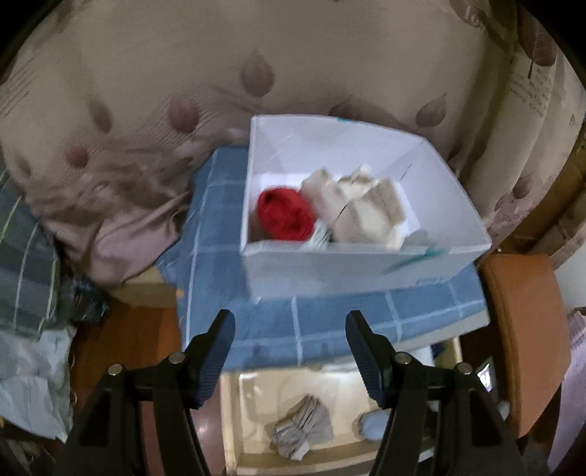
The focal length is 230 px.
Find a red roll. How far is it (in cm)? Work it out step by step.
Location: (286, 214)
Opposite edges: (255, 212), (315, 215)
Apparent size = √((315 − 255)² + (215 − 212)²) = 60 px
True size ≈ 6.1 cm
Distance from the camera = focal length × true size / apparent size = 230 × 6.1 / 60 = 23.4 cm
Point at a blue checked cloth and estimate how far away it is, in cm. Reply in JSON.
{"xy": [256, 319], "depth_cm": 25.6}
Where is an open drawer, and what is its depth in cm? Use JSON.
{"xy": [253, 428], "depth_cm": 29.4}
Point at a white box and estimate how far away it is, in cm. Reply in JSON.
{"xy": [352, 264], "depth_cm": 20.8}
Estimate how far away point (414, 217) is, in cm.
36.0
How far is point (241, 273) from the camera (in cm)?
28.5
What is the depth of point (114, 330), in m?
0.618
